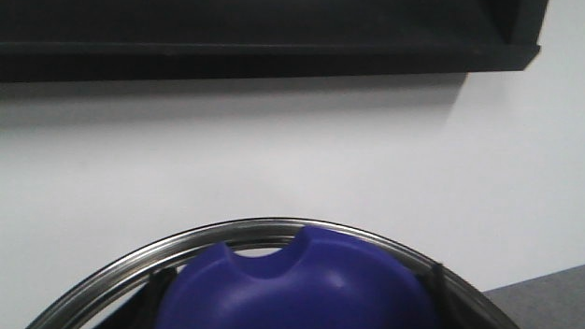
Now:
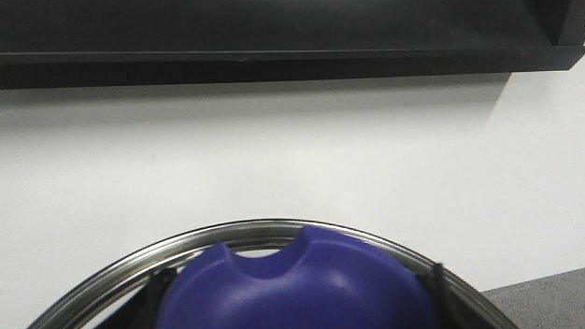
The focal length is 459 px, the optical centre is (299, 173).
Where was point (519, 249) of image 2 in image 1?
[482, 256]
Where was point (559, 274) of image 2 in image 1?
[523, 281]
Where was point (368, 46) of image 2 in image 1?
[314, 41]
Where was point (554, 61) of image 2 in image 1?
[509, 60]
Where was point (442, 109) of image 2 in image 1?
[398, 112]
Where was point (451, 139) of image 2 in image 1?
[409, 143]
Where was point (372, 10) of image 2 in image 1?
[317, 4]
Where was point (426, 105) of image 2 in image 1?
[381, 107]
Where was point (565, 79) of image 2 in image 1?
[520, 80]
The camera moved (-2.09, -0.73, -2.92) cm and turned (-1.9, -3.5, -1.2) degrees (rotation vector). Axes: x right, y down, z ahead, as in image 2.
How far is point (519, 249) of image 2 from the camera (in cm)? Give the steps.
Same point in image 1: (482, 256)
Lens distortion: small
Corrected for the turn = (482, 256) rotated by (1.9, 3.5, 1.2) degrees = (513, 247)
Disparity in x = 513 - 519 = -6 px, too small to triangulate
Depth ≈ 60.4 cm
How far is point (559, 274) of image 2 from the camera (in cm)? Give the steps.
Same point in image 1: (523, 281)
Lens distortion: small
Corrected for the turn = (523, 281) rotated by (1.9, 3.5, 1.2) degrees = (555, 273)
Disparity in x = 555 - 559 = -4 px, too small to triangulate
Depth ≈ 65.5 cm
